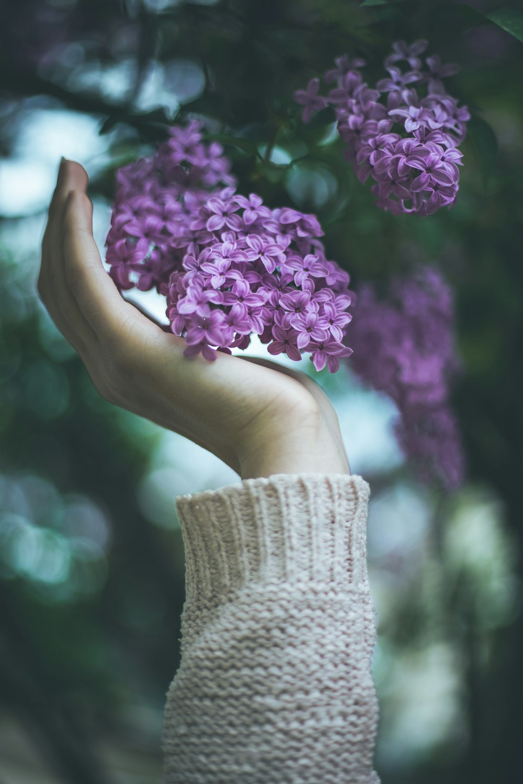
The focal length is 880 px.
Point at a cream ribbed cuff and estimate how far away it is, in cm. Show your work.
Pixel: (274, 539)
Opposite edges: (185, 556), (365, 522)
Size in the image = sqrt((365 - 185)**2 + (556 - 522)**2) = 183 px
Actual size ~ 9.0 cm
Depth = focal length * actual size / size in the image = 880 * 9.0 / 183 = 43.3 cm
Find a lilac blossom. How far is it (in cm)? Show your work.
Pixel: (226, 256)
Opposite edges: (117, 172), (348, 353)
Size in the image = sqrt((348 - 117)**2 + (353 - 172)**2) = 293 px
Actual size ~ 16.3 cm
Depth = focal length * actual size / size in the image = 880 * 16.3 / 293 = 49.0 cm
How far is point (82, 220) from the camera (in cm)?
52.2
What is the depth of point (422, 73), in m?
0.52
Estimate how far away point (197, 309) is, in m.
0.44
